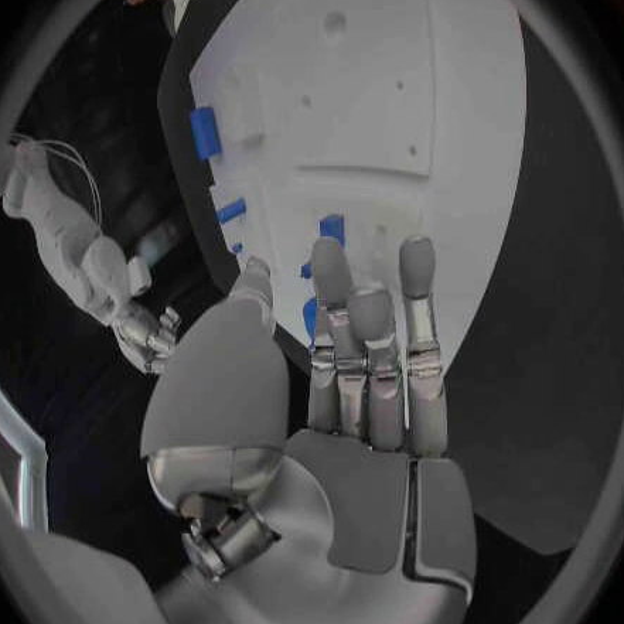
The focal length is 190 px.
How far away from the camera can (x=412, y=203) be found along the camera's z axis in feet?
0.343

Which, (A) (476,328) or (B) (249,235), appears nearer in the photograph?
(A) (476,328)

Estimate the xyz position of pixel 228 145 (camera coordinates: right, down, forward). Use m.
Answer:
(-0.106, -0.174, 0.204)

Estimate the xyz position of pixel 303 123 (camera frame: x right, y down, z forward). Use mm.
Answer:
(-6, -116, 124)

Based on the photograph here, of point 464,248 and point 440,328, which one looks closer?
point 464,248

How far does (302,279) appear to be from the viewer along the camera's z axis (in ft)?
0.748

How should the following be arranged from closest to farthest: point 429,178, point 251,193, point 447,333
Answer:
point 429,178
point 447,333
point 251,193

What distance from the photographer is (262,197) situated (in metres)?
0.204

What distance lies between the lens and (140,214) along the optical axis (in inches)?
25.15

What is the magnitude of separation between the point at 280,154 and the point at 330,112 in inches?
2.55

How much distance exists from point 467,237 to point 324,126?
110 mm

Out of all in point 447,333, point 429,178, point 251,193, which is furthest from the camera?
point 251,193

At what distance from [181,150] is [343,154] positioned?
43.5 cm

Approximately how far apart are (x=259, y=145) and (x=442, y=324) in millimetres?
211

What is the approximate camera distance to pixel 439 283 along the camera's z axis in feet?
0.386

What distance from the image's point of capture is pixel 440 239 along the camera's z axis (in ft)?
0.341

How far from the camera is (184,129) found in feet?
0.916

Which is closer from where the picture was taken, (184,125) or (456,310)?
(456,310)

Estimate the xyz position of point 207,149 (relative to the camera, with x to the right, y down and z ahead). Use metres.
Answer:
(-0.136, -0.173, 0.201)

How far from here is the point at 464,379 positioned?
0.442 ft

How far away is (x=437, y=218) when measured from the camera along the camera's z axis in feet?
0.326

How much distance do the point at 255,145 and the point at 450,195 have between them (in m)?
0.182

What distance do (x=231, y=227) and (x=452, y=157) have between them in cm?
29.6
